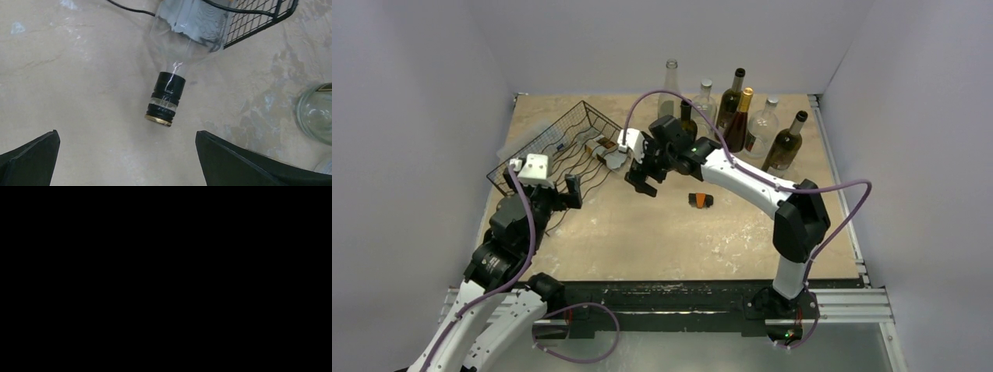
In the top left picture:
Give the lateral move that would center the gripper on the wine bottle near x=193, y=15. 0.065 metres to the right
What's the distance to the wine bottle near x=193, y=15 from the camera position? 0.231 metres
